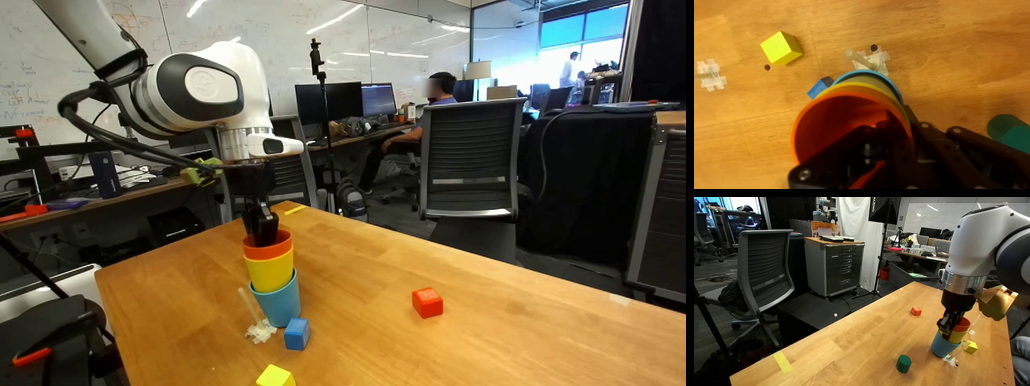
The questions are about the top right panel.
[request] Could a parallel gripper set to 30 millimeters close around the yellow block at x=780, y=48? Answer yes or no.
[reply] No
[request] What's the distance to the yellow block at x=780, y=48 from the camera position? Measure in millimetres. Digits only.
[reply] 243
